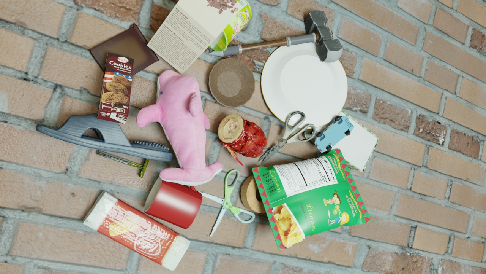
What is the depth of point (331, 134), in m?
0.87
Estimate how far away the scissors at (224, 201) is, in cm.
83.7
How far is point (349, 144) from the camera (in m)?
0.92
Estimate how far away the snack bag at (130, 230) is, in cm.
74.9
